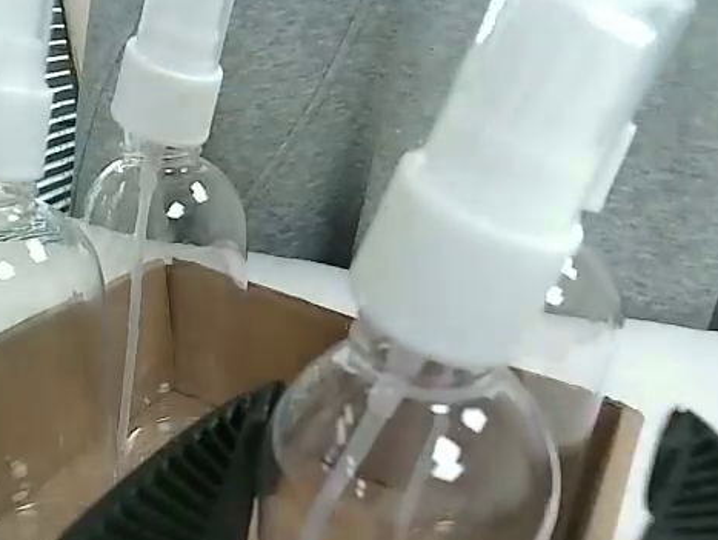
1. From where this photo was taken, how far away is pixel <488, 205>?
Roughly 0.084 metres.
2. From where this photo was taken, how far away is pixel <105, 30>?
Roughly 0.421 metres.
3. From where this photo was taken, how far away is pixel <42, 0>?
Roughly 0.128 metres.
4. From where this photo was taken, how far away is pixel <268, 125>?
Roughly 0.411 metres.
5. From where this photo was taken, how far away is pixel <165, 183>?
Roughly 0.181 metres.
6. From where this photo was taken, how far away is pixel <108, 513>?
Roughly 0.090 metres.
